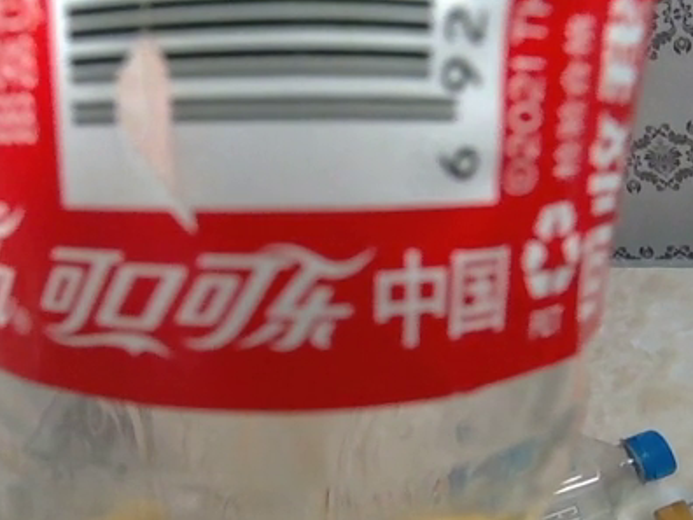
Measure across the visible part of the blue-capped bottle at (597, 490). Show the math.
True size ~ 4.2 cm
Edges: (572, 459), (615, 513)
Apparent size = sqrt((615 - 572)**2 + (513 - 459)**2) = 69 px
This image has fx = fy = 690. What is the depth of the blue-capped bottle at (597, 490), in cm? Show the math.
Depth = focal length * true size / apparent size = 690 * 4.2 / 69 = 42.0 cm
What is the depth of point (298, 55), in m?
0.049
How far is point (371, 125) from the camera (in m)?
0.051
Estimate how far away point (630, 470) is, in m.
0.445
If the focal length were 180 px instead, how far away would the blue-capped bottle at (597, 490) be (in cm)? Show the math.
Depth = focal length * true size / apparent size = 180 * 4.2 / 69 = 11.0 cm
